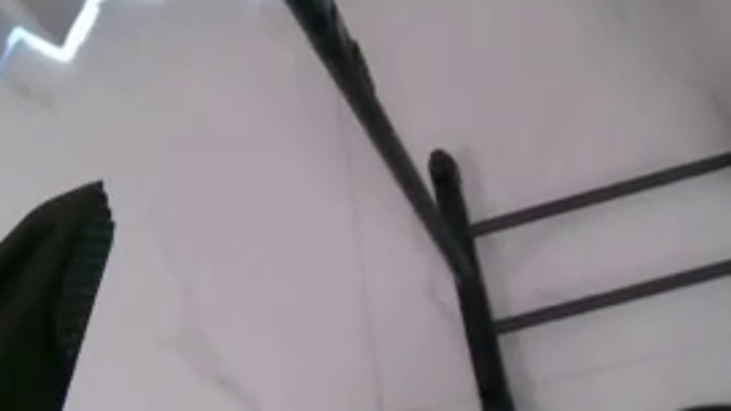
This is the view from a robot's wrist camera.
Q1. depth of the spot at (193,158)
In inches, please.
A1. Roughly 54.7 inches.

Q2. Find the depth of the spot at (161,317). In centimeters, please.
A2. Roughly 128.2 centimeters from the viewpoint.

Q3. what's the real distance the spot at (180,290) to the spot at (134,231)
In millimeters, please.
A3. About 129 millimeters apart.

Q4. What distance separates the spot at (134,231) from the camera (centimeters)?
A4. Approximately 134.5 centimeters.

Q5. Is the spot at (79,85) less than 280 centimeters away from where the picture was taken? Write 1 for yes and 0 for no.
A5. 1

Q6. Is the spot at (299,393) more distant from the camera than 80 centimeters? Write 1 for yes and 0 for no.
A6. 1

